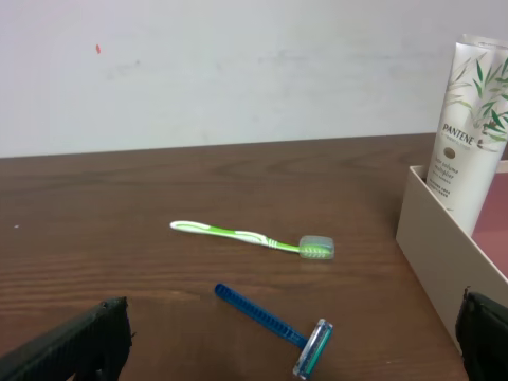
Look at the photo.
<question>What's the depth to the green toothbrush in inches? Round it.</question>
<answer>The green toothbrush has a depth from the camera of 14 inches.</answer>
<question>In which lateral direction, left or right, does the blue razor sit relative to the gripper?</question>
<answer>The side of the gripper that the blue razor is on is the right.</answer>
<question>How far are the gripper fingertips from the white Pantene tube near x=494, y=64 in inches? Round it.</question>
<answer>The gap between the jaw tips and the white Pantene tube is about 10 inches.</answer>
<question>Is the green toothbrush sitting left or right of the fingertips?</question>
<answer>To center on the green toothbrush, the arm must translate right.</answer>
<question>If we only count the gripper's forward direction, how far is the blue razor from the fingertips in inches? Round it.</question>
<answer>The blue razor lies ahead of the gripper tips, along the gripper axis, by 4 inches.</answer>
